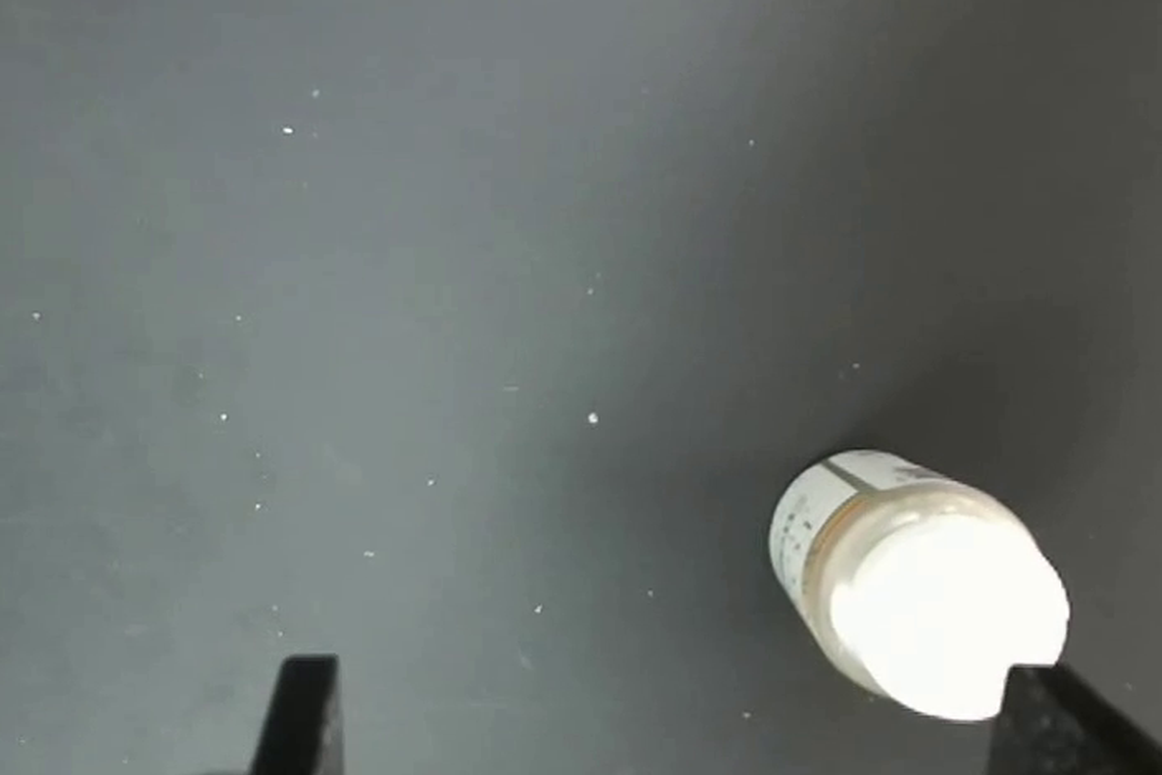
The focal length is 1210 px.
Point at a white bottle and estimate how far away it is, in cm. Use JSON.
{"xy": [923, 584], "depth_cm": 24.8}
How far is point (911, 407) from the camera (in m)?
0.34
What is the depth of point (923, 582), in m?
0.25
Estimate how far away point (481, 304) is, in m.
0.35
